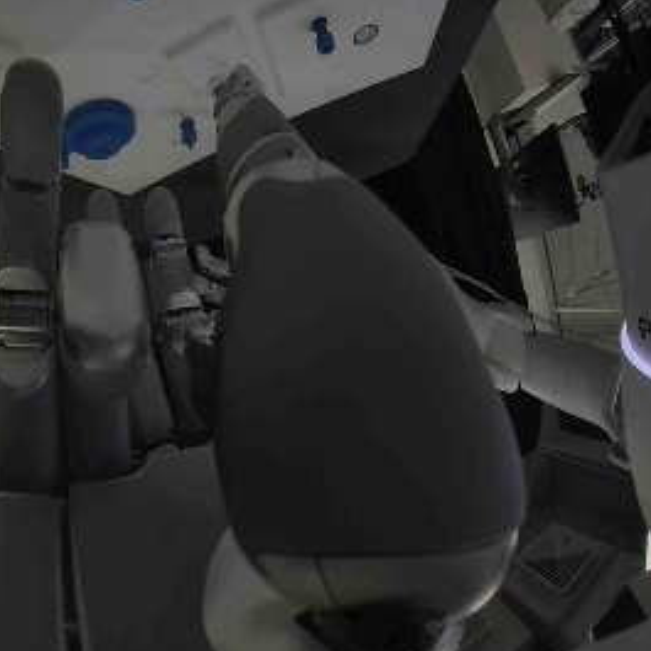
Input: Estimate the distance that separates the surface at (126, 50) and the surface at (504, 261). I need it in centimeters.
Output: Just about 154.4 cm.
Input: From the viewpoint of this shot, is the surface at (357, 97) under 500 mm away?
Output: yes
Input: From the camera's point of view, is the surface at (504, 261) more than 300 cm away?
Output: no
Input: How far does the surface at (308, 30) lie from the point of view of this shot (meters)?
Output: Depth: 0.197 m.
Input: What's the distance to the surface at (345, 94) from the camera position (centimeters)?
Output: Close to 31.4 cm.
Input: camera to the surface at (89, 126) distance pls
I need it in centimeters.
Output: I'd say 17.5 cm.
